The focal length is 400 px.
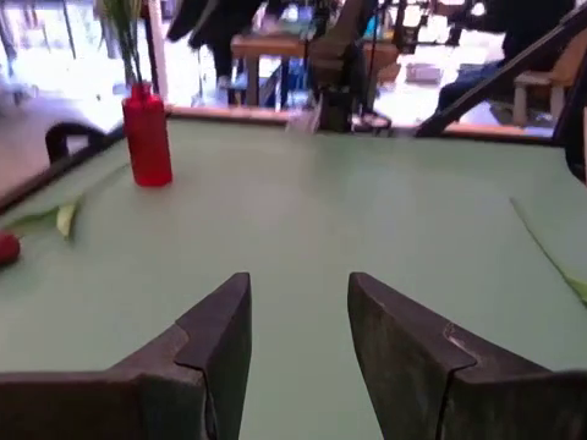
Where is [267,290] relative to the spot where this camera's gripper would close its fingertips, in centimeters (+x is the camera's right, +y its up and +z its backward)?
(-2.6, -4.3, -24.6)

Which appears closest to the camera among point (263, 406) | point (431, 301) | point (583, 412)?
point (583, 412)

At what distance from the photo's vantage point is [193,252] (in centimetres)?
39.7

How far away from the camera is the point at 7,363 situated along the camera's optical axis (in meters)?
0.267

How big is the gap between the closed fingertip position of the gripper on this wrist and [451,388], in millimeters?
55

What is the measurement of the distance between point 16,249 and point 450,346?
416mm

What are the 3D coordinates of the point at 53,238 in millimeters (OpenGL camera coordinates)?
(-258, -20, -404)

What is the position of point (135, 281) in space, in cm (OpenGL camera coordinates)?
(-14.7, -5.7, -35.4)

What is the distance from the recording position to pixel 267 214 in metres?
0.470

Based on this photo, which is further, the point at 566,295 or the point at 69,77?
the point at 69,77

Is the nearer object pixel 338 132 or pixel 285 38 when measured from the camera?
pixel 338 132

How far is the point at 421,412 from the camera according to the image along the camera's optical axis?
68 millimetres

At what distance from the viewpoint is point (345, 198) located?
0.511 m

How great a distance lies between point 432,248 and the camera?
42.6 cm

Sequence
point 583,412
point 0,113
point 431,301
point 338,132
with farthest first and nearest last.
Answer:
point 0,113 > point 338,132 > point 431,301 > point 583,412

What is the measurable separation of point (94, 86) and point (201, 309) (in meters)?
4.639

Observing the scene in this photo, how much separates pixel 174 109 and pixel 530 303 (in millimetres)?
677

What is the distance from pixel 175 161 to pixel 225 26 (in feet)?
0.748

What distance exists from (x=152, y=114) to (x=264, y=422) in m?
0.377

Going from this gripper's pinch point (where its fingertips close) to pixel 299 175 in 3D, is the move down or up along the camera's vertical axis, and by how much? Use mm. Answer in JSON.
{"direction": "up", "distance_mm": 83}

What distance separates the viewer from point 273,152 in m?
0.637

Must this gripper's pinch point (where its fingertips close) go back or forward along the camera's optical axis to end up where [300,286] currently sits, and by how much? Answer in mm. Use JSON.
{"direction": "forward", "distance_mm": 252}

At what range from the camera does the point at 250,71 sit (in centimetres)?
192.1

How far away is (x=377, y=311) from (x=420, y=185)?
500mm

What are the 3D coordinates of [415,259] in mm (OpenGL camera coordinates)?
(121, -40, -407)

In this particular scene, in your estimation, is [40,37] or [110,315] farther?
[40,37]

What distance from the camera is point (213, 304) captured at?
8.2cm
